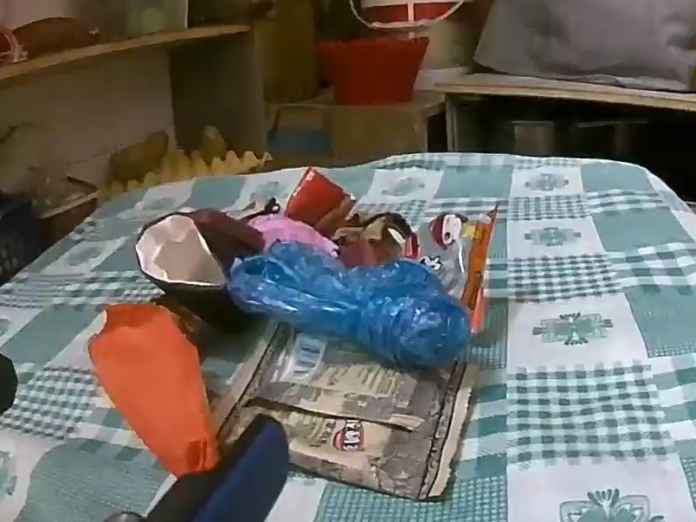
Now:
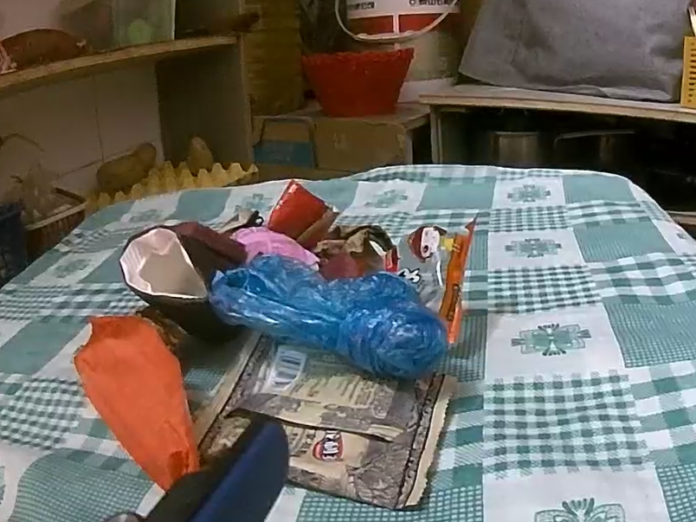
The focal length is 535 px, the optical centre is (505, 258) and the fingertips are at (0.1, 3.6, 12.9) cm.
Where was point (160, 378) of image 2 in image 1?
[176, 367]
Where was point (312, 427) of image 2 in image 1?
[333, 416]
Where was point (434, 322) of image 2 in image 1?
[457, 310]
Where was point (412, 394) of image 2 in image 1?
[434, 383]
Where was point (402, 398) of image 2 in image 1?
[423, 387]
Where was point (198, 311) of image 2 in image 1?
[215, 298]
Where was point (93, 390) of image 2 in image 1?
[107, 379]
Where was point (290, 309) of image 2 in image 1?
[310, 297]
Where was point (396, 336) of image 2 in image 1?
[419, 324]
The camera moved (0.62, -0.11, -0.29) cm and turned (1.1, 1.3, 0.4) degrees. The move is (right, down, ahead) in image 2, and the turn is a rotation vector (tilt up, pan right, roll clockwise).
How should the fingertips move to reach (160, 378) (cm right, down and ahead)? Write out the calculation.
Same point in image 1: (176, 367)
Lens distortion: too large to triangulate
Depth ≈ 22.7 cm
Right of the camera ≈ -17.6 cm
Down from the camera ≈ 6.1 cm
Offset = (right, down, depth) − fingertips = (-17.6, 6.1, 22.7) − (0.1, 3.6, 12.9) = (-17.7, 2.5, 9.8) cm
Between the fingers? no
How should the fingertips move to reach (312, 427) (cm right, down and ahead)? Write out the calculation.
Same point in image 1: (333, 416)
Lens distortion: too large to triangulate
Depth ≈ 23.6 cm
Right of the camera ≈ -9.2 cm
Down from the camera ≈ 8.1 cm
Offset = (right, down, depth) − fingertips = (-9.2, 8.1, 23.6) − (0.1, 3.6, 12.9) = (-9.3, 4.5, 10.7) cm
Between the fingers? no
